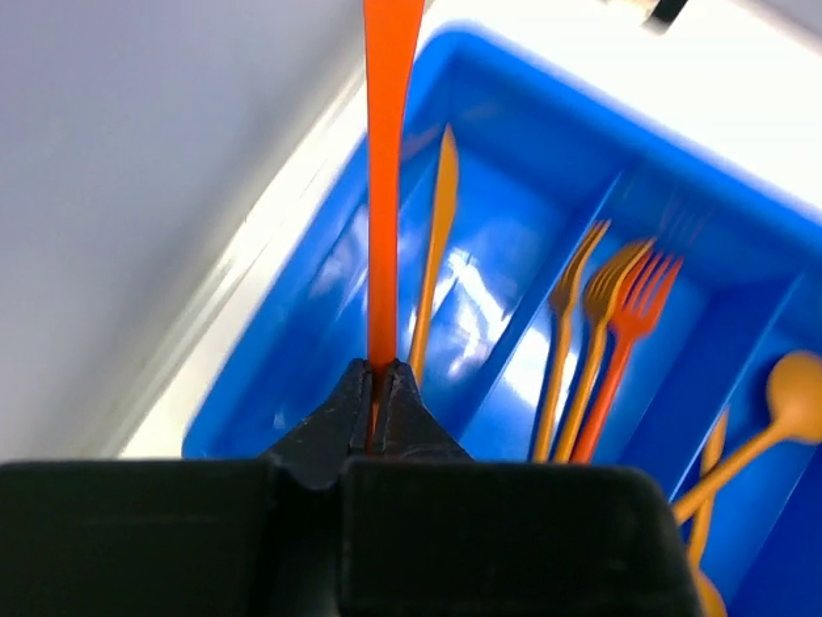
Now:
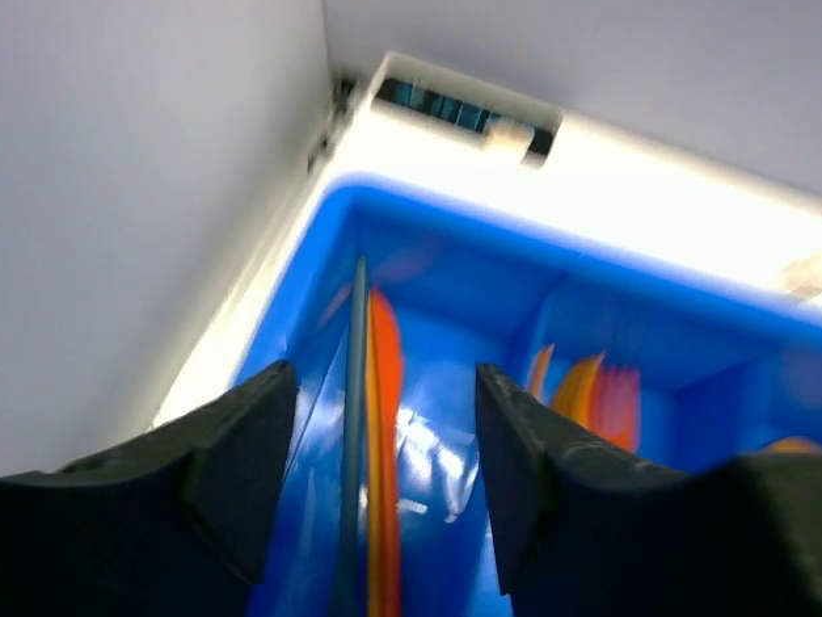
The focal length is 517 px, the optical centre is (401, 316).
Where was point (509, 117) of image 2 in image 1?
out of view
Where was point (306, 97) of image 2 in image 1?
out of view
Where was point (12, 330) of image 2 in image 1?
[147, 119]
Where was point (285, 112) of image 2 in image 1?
out of view
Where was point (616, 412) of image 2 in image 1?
[650, 296]
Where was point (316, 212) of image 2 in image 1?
[419, 53]
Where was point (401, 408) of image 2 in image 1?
[457, 251]
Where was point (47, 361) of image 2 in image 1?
[169, 151]
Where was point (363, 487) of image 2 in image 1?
[412, 310]
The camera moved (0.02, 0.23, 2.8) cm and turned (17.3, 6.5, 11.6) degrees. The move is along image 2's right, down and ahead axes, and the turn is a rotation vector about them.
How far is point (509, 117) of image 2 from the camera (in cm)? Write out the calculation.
In image 1: out of view, so can't triangulate
Estimated depth ~ 30.8 cm
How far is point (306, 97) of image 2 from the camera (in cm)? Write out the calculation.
In image 1: out of view, so can't triangulate
Estimated depth ~ 32.2 cm
